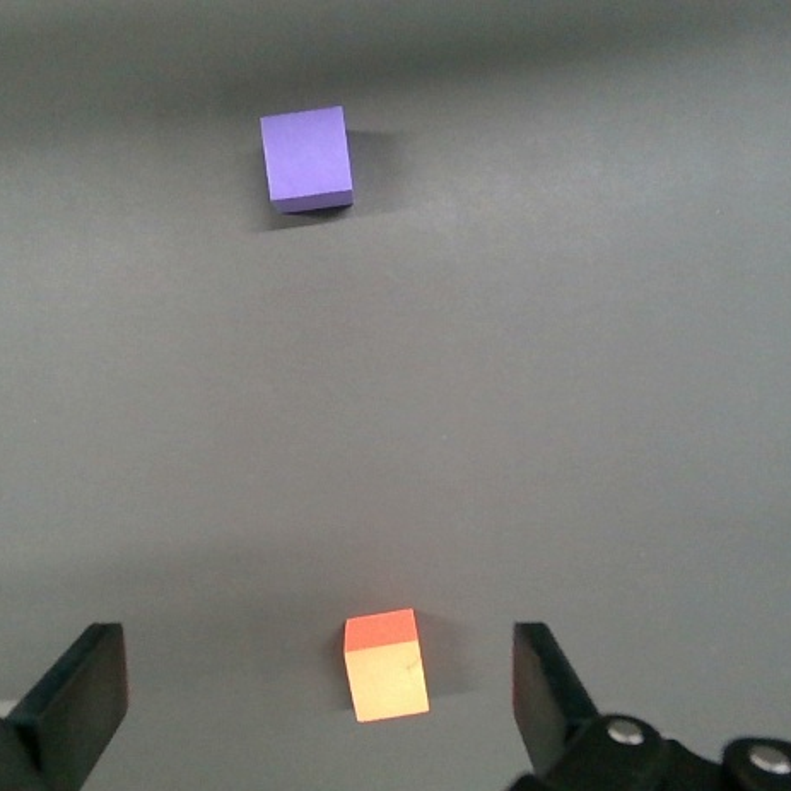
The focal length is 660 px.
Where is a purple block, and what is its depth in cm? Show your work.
Location: (304, 146)
Endpoints: (267, 166), (347, 155)
Size in the image = √((347 - 267)² + (166 - 155)²) = 81 px
Physical size ≈ 5.9 cm
Depth = focal length × physical size / size in the image = 660 × 5.9 / 81 = 48.1 cm
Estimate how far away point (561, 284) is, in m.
0.55
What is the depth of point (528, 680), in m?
0.14
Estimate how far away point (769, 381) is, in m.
0.55
